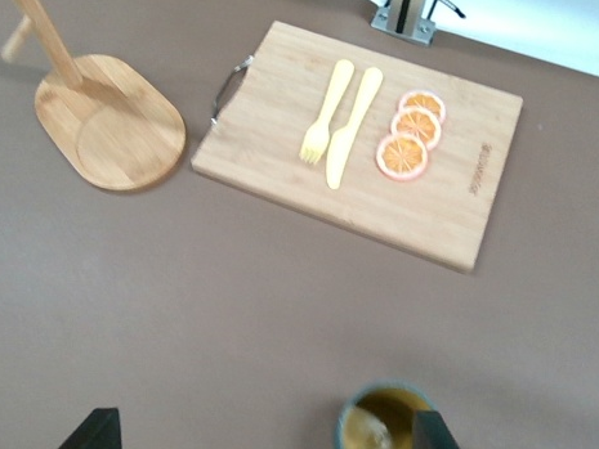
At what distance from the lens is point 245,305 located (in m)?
0.513

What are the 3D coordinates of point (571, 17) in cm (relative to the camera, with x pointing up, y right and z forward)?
(28.4, 37.3, 69.6)

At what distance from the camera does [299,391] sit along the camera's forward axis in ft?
1.558

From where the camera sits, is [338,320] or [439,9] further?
[439,9]

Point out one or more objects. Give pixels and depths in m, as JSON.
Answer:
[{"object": "cup", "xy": [380, 441], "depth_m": 0.452}]

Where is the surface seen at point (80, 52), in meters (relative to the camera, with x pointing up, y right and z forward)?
(0.226, -0.288, 0.663)

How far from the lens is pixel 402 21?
25.51 inches

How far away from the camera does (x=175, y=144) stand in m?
0.587

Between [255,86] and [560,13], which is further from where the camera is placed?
[560,13]

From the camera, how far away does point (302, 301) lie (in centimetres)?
51.4

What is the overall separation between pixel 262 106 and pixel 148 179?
6.24 inches

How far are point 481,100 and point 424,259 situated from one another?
215mm

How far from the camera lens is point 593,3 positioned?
0.706 metres

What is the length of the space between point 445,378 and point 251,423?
19.1 centimetres

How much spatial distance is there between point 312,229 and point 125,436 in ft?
0.914

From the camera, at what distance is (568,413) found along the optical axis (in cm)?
46.4

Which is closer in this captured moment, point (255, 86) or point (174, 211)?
point (174, 211)

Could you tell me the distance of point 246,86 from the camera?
0.614m
